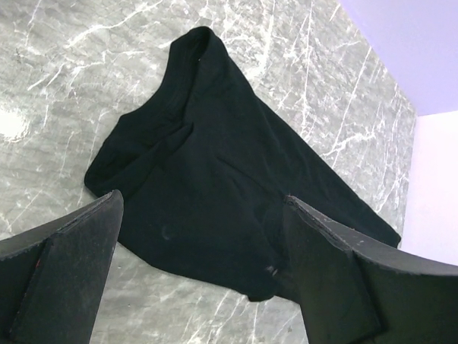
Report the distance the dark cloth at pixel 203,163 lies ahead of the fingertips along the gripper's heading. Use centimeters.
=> 15.5 cm
